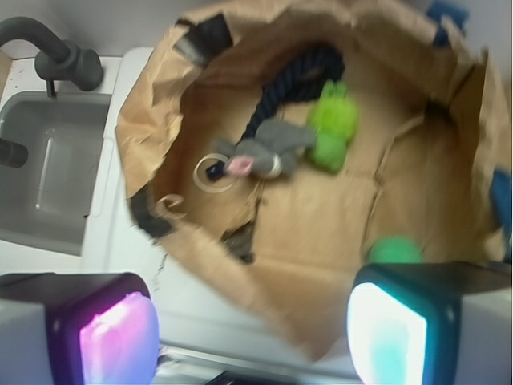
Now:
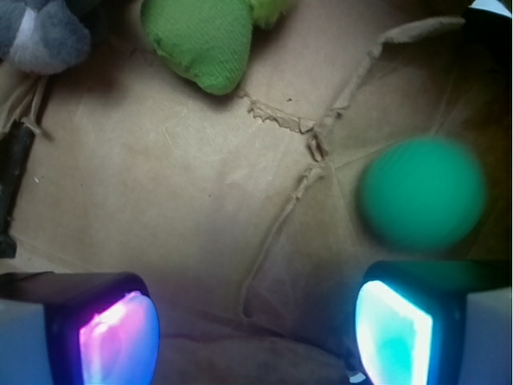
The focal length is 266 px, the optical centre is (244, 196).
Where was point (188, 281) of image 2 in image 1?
[338, 254]
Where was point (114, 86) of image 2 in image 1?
[288, 177]
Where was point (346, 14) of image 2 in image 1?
[375, 123]
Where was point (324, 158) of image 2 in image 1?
[382, 186]
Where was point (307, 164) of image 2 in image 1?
[376, 191]
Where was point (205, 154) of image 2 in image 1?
[332, 196]
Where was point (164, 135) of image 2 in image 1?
[313, 192]
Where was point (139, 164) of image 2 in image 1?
[305, 207]
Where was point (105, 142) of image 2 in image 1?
[289, 200]
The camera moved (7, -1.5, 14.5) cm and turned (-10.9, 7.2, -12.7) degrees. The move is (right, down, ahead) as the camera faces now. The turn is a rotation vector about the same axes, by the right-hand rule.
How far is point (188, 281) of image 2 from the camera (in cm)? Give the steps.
Match in image 1: (338, 254)
Lens distortion: small
Corrected for the turn = (338, 254) rotated by (10.9, -7.2, 12.7) degrees = (291, 216)
Disparity in x = 291 - 188 = 103 px
Pixels from centre = 291 - 244 = 47 px
Depth = (focal length * move right - pixels from centre * move ahead) / disparity = (266 * 7 - 47 * 14.5) / 103 = (1862 - 681.5) / 103 = 1180.5 / 103 = 11.5 cm
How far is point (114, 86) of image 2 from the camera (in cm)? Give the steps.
Match in image 1: (288, 177)
Lens distortion: small
Corrected for the turn = (288, 177) rotated by (10.9, -7.2, 12.7) degrees = (264, 133)
Disparity in x = 264 - 114 = 150 px
Pixels from centre = 264 - 244 = 20 px
Depth = (focal length * move right - pixels from centre * move ahead) / disparity = (266 * 7 - 20 * 14.5) / 150 = (1862 - 290) / 150 = 1572 / 150 = 10.5 cm
